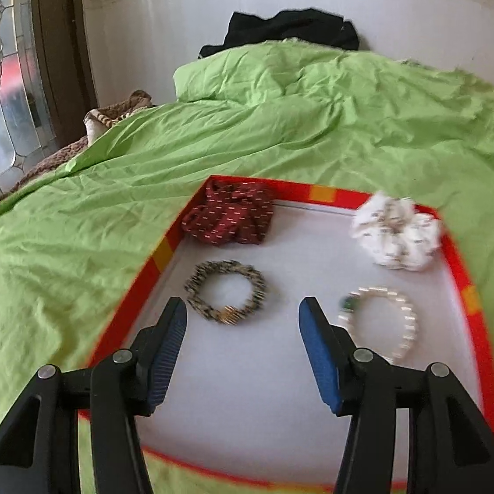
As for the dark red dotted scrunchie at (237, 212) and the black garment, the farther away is the black garment.
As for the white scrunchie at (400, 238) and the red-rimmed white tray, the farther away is the white scrunchie.
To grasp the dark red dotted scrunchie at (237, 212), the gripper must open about 75 millimeters.
